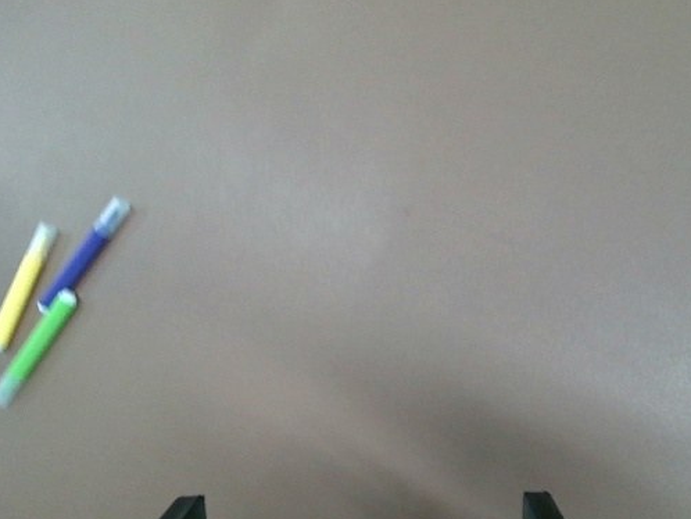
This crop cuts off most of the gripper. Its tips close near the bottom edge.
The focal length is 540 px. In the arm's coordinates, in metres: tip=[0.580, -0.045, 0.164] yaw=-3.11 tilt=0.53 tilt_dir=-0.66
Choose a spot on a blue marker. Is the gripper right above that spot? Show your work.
Blue marker: pixel (117, 208)
Where the gripper would land: (500, 462)
Error right in the picture ~ -0.340 m
Error up in the picture ~ 0.217 m
Picture right, in the arm's axes = (cos(yaw), sin(yaw)) = (cos(-3.11), sin(-3.11)) = (-1.000, -0.032)
Picture up, in the arm's axes = (-sin(yaw), cos(yaw)) = (0.032, -1.000)
Move = error right * picture right + error up * picture up = -0.340 * (-1.000, -0.032) + 0.217 * (0.032, -1.000) = (0.347, -0.206) m
Target = tip + move = (0.580, -0.045) + (0.347, -0.206) = (0.927, -0.251) m
Distance to move = sqrt(0.347**2 + (-0.206)**2) = 0.404 m
Lined up (within 0.02 m)? 0.404 >= 0.02, so no
